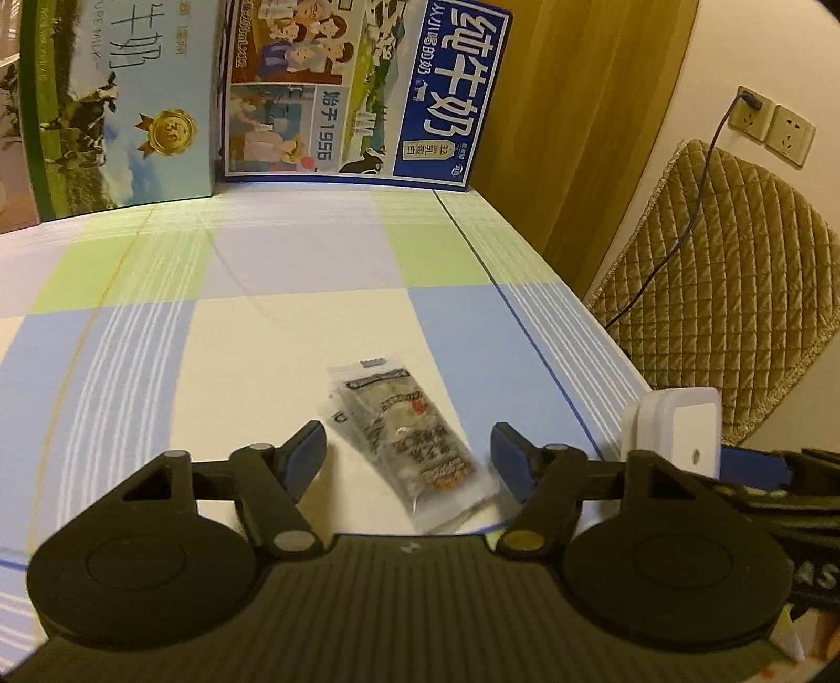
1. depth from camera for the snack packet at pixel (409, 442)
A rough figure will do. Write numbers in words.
Sixteen centimetres.
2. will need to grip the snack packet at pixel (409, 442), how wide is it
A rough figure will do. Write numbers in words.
Four centimetres.
